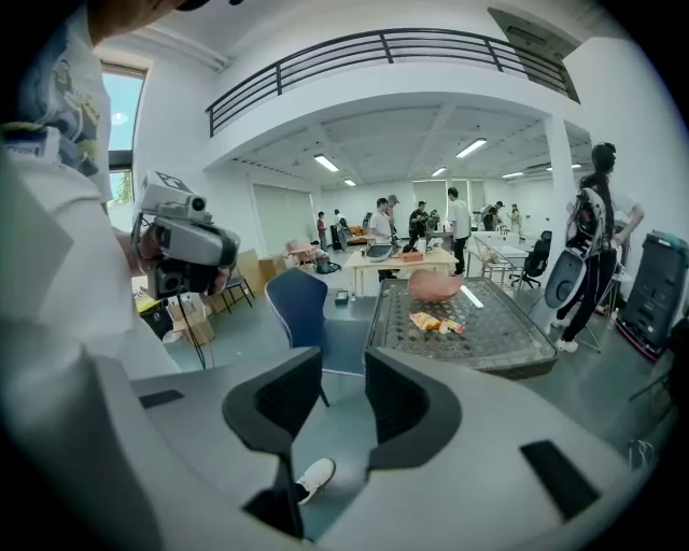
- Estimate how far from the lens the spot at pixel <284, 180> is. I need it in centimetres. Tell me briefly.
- I'd estimate 437.1 centimetres.
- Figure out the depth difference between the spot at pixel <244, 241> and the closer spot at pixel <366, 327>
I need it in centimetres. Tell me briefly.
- Something like 220.0 centimetres.
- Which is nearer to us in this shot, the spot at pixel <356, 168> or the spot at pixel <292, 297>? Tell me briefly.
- It's the spot at pixel <292, 297>.
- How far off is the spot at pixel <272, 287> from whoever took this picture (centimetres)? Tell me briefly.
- About 69.0 centimetres from the camera.
